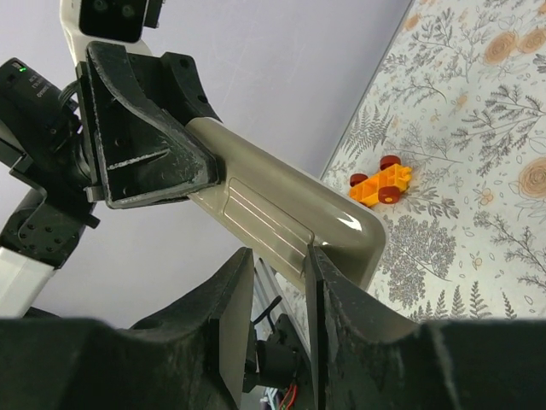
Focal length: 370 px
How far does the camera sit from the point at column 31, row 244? Somewhere near 32.4 centimeters.
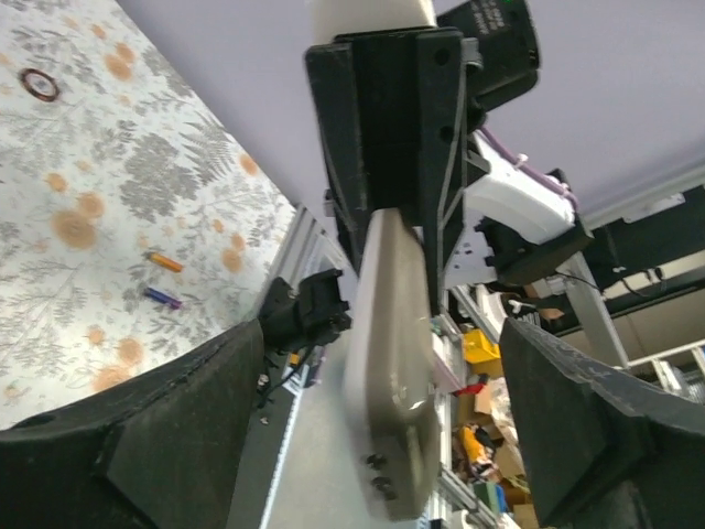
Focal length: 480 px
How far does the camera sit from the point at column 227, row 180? Somewhere near 77.7 centimeters.
